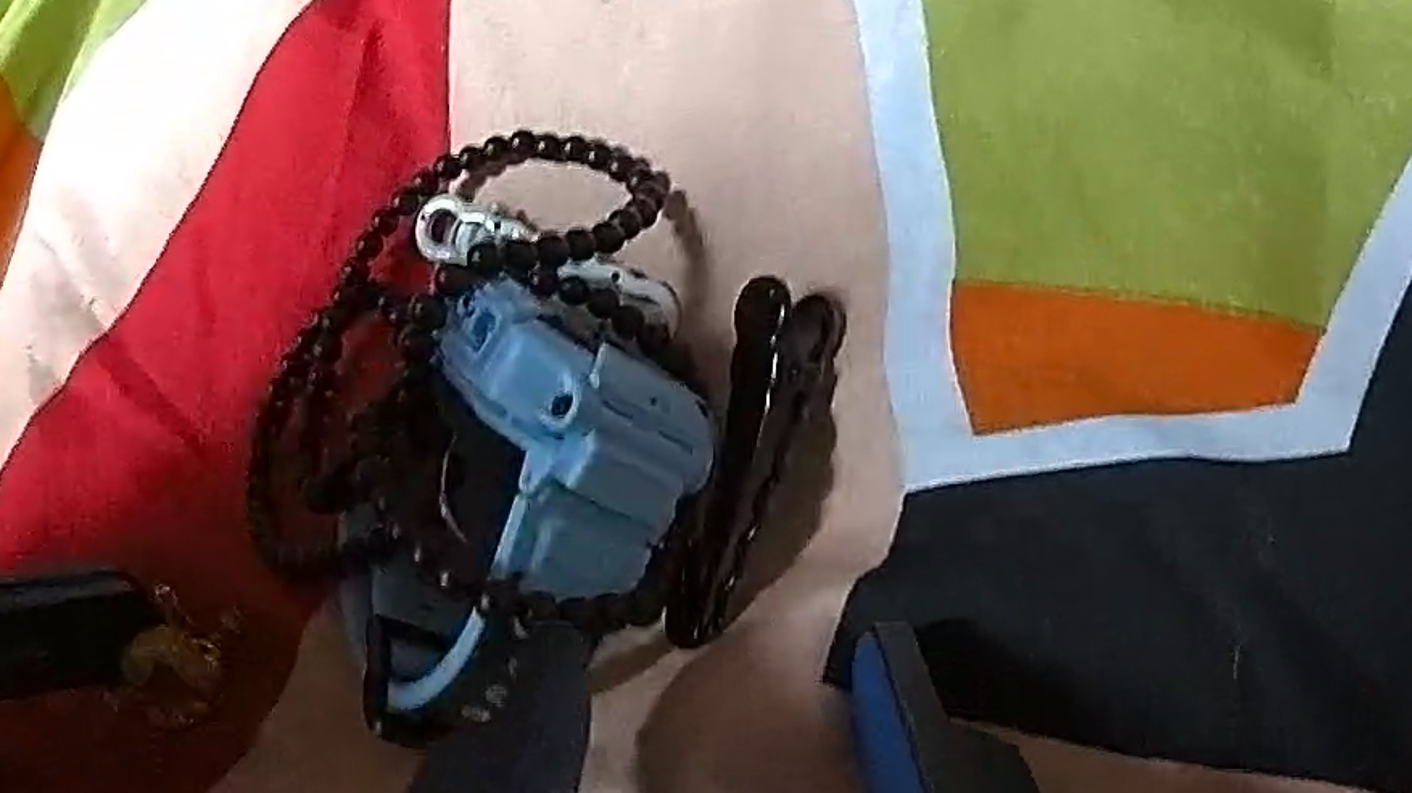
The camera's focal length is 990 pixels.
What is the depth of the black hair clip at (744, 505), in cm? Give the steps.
Physical size ≈ 5.3 cm
Edge pixels: (712, 638), (797, 296)
Apparent size = √((797 - 712)² + (638 - 296)²) = 352 px
Distance = focal length · physical size / apparent size = 990 · 5.3 / 352 = 14.9 cm
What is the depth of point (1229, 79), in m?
0.116
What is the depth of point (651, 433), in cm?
13.5
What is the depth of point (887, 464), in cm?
14.2
